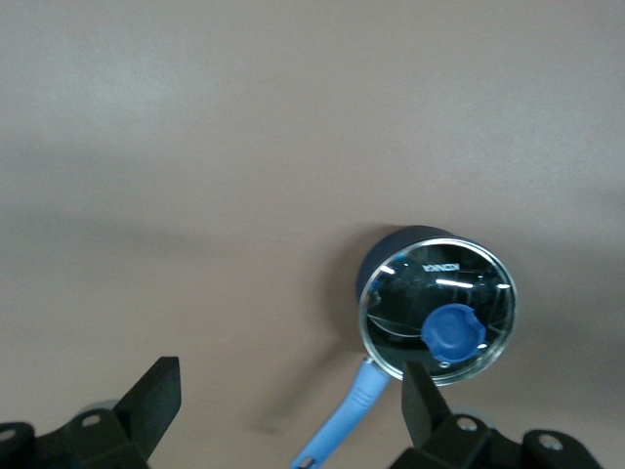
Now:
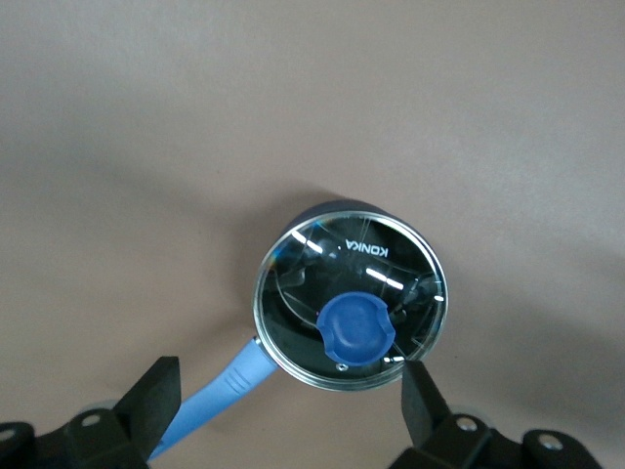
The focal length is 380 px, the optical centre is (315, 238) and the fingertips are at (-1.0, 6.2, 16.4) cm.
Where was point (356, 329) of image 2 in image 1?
[451, 332]
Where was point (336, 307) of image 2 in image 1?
[432, 320]
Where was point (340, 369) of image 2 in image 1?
[443, 367]
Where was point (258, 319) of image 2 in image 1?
[368, 344]
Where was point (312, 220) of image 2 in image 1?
[393, 256]
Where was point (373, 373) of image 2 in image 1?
[470, 363]
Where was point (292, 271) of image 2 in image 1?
[386, 300]
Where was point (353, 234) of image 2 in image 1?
[427, 259]
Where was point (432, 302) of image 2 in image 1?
[498, 290]
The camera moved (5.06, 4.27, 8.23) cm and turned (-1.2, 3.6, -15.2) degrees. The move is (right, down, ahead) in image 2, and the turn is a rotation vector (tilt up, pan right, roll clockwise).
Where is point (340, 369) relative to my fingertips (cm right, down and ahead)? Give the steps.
In image 1: (443, 367)
Lens distortion: small
Without the rotation = (443, 367) rotated by (1.2, -3.6, 15.2) degrees = (380, 381)
Parallax in x = 380 - 340 = 40 px
Pixels from centre = 380 - 315 = 65 px
Depth = (focal length * move right - pixels from centre * move ahead) / parallax = (380 * 5.06 - 65 * 8.23) / 40 = (1922.8 - 534.95) / 40 = 1387.85 / 40 = 34.7 cm
Right of the camera = (x - centre x) * depth / focal length = (340 - 315) * 34.7 / 380 = 2.3 cm
Down from the camera = (y - centre y) * depth / focal length = (369 - 238) * 34.7 / 380 = 12.0 cm
From the fingertips = (right, down, depth) - fingertips = (2.3, 12.0, 34.7) - (-1.0, 6.2, 16.4) = (3.3, 5.8, 18.3) cm
If I closed now, would that point be between the fingertips? no
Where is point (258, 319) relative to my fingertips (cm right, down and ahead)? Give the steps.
In image 1: (368, 344)
Lens distortion: small
Without the rotation = (368, 344) rotated by (1.2, -3.6, 15.2) degrees = (316, 342)
Parallax in x = 316 - 258 = 58 px
Pixels from centre = 316 - 315 = 1 px
Depth = (focal length * move right - pixels from centre * move ahead) / parallax = (380 * 5.06 - 1 * 8.23) / 58 = (1922.8 - 8.23) / 58 = 1914.57 / 58 = 33.0 cm
Right of the camera = (x - centre x) * depth / focal length = (258 - 315) * 33.0 / 380 = -5.0 cm
Down from the camera = (y - centre y) * depth / focal length = (319 - 238) * 33.0 / 380 = 7.0 cm
From the fingertips = (right, down, depth) - fingertips = (-5.0, 7.0, 33.0) - (-1.0, 6.2, 16.4) = (-4.0, 0.8, 16.6) cm
If I closed now, would that point be between the fingertips? no
